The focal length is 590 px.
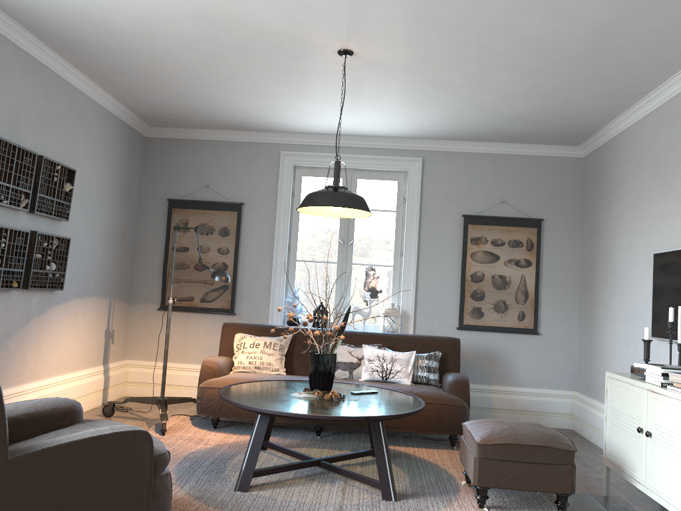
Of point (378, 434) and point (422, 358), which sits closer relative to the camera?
point (378, 434)

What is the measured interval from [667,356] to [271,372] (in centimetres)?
299

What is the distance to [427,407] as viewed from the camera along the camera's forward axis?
4453mm

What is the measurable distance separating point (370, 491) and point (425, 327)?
2.58 metres

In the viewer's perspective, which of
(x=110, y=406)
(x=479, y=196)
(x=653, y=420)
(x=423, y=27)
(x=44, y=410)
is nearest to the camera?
(x=44, y=410)

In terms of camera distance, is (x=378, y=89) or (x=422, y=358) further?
(x=422, y=358)

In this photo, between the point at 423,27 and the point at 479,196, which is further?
the point at 479,196

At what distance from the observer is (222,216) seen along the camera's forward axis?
5980 millimetres

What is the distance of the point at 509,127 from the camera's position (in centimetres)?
533

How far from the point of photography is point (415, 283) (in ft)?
19.1

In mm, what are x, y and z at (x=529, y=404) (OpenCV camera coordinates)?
(1812, 1471, 5667)

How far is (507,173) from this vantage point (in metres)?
5.90

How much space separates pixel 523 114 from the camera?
4.94m

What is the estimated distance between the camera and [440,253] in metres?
5.87

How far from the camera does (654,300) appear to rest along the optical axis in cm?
415

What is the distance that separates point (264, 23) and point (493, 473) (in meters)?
2.90

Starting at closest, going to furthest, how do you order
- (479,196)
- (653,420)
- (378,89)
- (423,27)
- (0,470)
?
(0,470) → (653,420) → (423,27) → (378,89) → (479,196)

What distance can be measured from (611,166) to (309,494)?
12.4 feet

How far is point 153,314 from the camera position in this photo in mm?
5981

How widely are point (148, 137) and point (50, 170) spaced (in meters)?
1.94

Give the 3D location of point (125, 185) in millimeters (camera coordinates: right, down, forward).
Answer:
(-2086, -637, 5719)

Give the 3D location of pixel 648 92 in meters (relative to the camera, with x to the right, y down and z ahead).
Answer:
(2.24, -1.16, 4.29)

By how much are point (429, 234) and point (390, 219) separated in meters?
0.42
